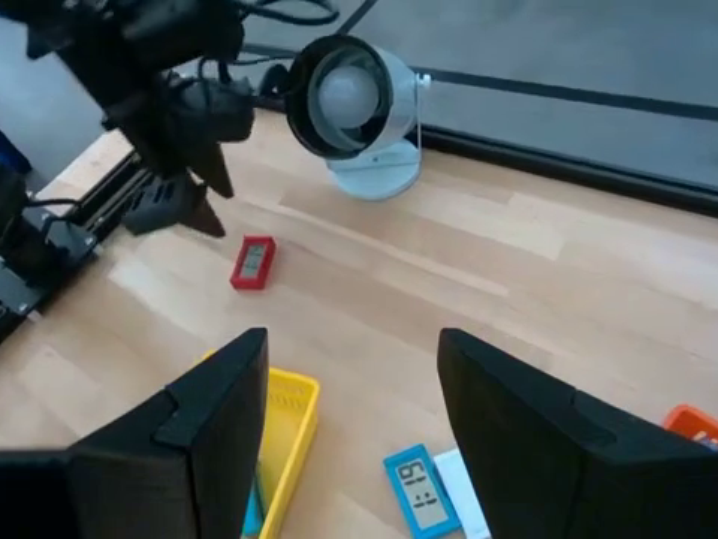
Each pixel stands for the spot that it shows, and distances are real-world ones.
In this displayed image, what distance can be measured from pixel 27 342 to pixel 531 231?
572 millimetres

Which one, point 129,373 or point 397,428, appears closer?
point 397,428

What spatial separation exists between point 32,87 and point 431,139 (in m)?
2.98

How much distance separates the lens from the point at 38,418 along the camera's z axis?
469 mm

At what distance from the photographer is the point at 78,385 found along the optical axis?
48.5cm

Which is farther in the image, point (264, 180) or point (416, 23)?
point (416, 23)

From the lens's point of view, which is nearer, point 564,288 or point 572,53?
point 564,288

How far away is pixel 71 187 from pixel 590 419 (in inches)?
30.78

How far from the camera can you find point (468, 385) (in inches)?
3.63

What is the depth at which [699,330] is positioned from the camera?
1.366 ft

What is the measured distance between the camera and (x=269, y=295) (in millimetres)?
510

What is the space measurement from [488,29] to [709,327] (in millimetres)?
2125

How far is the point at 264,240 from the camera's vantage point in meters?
0.54

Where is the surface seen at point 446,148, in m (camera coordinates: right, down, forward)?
(0.102, -0.143, 0.584)

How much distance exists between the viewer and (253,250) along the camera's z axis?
0.54 metres

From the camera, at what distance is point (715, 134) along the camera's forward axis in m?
1.63

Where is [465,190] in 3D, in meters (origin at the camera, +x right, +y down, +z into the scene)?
(0.117, -0.087, 0.548)

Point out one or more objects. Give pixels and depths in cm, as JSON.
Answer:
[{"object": "yellow tray", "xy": [284, 427], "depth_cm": 42.3}]
